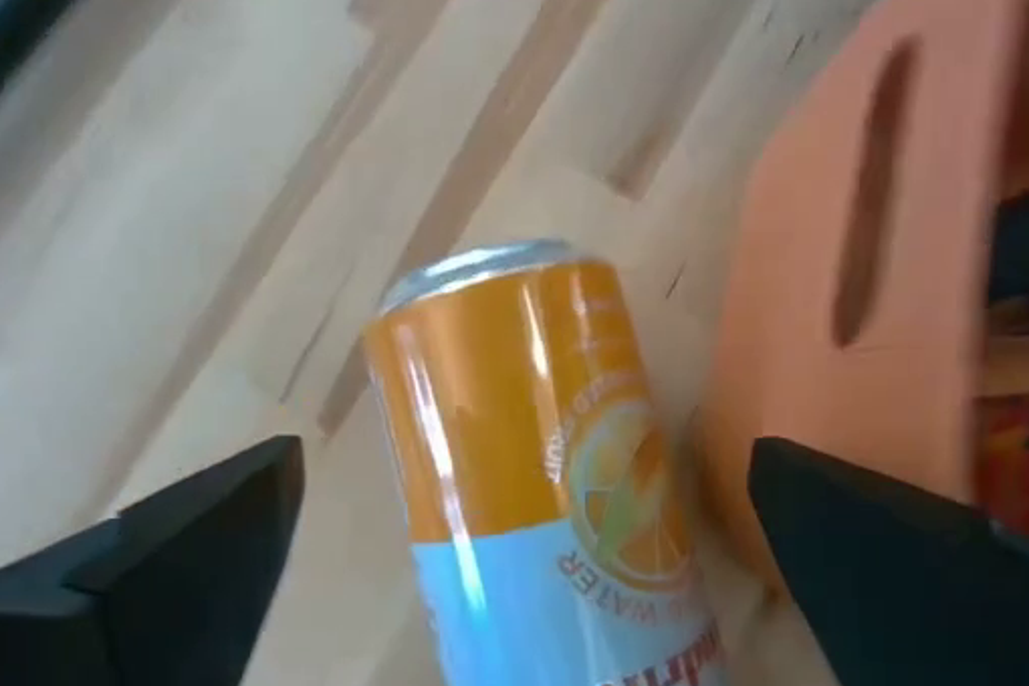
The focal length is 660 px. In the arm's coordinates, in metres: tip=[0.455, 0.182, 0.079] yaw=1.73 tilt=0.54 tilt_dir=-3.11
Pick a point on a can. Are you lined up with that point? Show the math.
Can: pixel (555, 561)
Going straight down, the gripper lands at: (523, 470)
Gap right in the picture ≈ 0.005 m
Gap up in the picture ≈ -0.018 m
Picture right, in the arm's axes = (cos(yaw), sin(yaw)) = (cos(1.73), sin(1.73)) = (-0.159, 0.987)
Picture up, in the arm's axes = (-sin(yaw), cos(yaw)) = (-0.987, -0.159)
Move = gap right * picture right + gap up * picture up = 0.005 * (-0.159, 0.987) + (-0.018) * (-0.987, -0.159) = (0.017, 0.008) m
New position = tip + move = (0.455, 0.182) + (0.017, 0.008) = (0.472, 0.190) m
Length of the move = sqrt(0.017^2 + 0.008^2) = 0.019 m
Lined up (within 0.02 m)? 0.019 < 0.02, so yes
